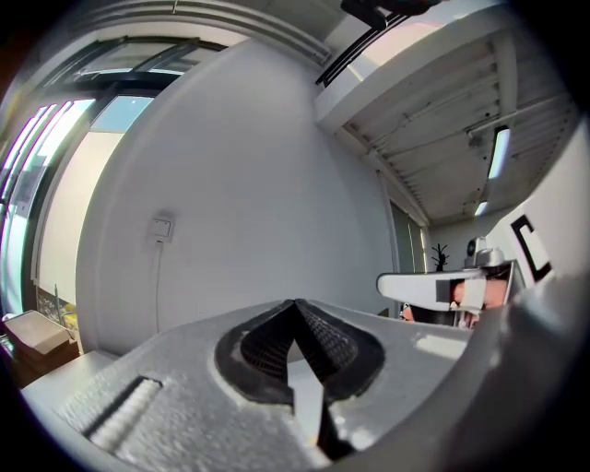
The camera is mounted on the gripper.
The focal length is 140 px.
> Compute the norm of the vector from point (316, 161) to point (384, 153). (in millimeters) Reply in plain English.
approx 1453 mm
> Is the camera more than 1000 mm away from point (384, 153)? Reply YES or NO.
YES
> Which object, point (316, 161) or point (231, 231), has more distance to the camera? Reply in plain English.
It would be point (316, 161).
> For the log: distance between point (307, 127) and point (267, 121) (millimeters)? Reply in plain English.
Close to 380 mm.
> Is the distance from the camera to point (267, 121) smaller than the distance from the camera to point (307, 127)? Reply YES or NO.
YES
> Is point (242, 246) located more distant from the camera compared to point (398, 313)? Reply YES or NO.
NO
> In three-dimensional space, how far apart are point (398, 313) and point (242, 246) (millimeters)? Reply in plain English.
About 1765 mm apart.
